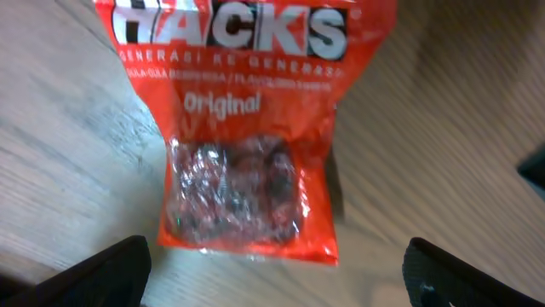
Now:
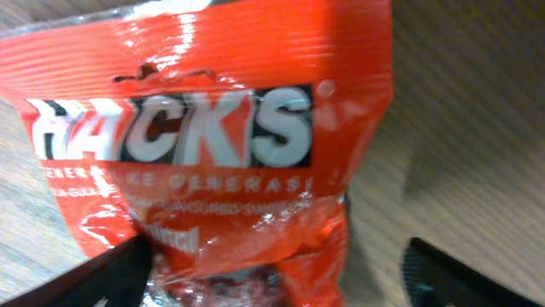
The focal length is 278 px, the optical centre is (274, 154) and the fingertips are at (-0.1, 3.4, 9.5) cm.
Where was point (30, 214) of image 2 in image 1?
[69, 117]
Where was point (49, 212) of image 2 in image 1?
[86, 116]
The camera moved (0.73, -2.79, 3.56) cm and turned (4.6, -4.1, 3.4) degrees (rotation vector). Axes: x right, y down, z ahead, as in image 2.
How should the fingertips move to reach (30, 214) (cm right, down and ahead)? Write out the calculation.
Same point in image 1: (69, 117)
Lens distortion: small
With the camera's turn undone = (69, 117) rotated by (-4.6, 4.1, -3.4) degrees = (98, 152)
Disparity in x = 98 - 30 = 68 px
Pixels from centre = 98 - 274 = -176 px
Depth = (focal length * move right - pixels from centre * move ahead) / disparity = (278 * 0.73 - (-176) * 3.56) / 68 = (202.94 - (-626.56)) / 68 = 829.5 / 68 = 12.2 cm
Right of the camera ≈ -10.9 cm
Down from the camera ≈ 2.7 cm
From the fingertips = (right, down, depth) - fingertips = (-10.9, 2.7, 12.2) - (-0.1, 3.4, 9.5) = (-10.8, -0.7, 2.7) cm
Between the fingers? no
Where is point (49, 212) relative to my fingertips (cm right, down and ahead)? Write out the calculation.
Same point in image 1: (86, 116)
Lens distortion: small
With the camera's turn undone = (86, 116) rotated by (-4.6, 4.1, -3.4) degrees = (114, 150)
Disparity in x = 114 - 49 = 65 px
Pixels from centre = 114 - 274 = -160 px
Depth = (focal length * move right - pixels from centre * move ahead) / disparity = (278 * 0.73 - (-160) * 3.56) / 65 = (202.94 - (-569.6)) / 65 = 772.54 / 65 = 11.9 cm
Right of the camera ≈ -9.8 cm
Down from the camera ≈ 2.6 cm
From the fingertips = (right, down, depth) - fingertips = (-9.8, 2.6, 11.9) - (-0.1, 3.4, 9.5) = (-9.7, -0.8, 2.4) cm
Between the fingers? no
